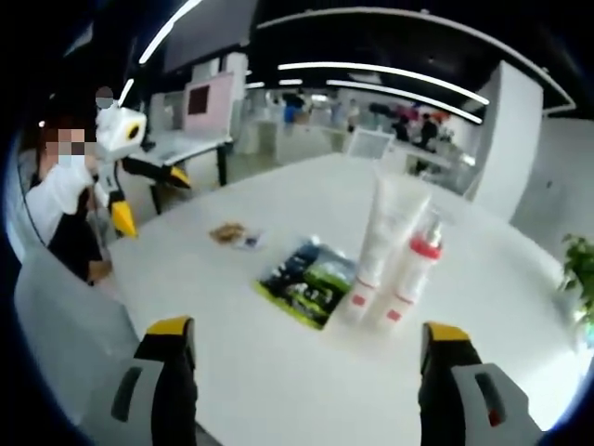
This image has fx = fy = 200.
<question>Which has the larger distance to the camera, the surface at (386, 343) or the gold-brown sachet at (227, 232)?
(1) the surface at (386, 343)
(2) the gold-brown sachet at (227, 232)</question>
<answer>2</answer>
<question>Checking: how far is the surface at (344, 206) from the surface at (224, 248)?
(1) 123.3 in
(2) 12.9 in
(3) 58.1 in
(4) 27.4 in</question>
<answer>2</answer>
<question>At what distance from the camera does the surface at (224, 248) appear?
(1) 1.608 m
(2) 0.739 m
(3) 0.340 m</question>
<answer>3</answer>
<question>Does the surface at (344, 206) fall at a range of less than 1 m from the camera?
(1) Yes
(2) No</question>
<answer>1</answer>
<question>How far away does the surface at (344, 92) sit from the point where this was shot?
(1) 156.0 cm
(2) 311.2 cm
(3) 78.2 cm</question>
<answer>2</answer>
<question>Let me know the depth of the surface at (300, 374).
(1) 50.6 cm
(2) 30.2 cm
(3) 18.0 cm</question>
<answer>3</answer>
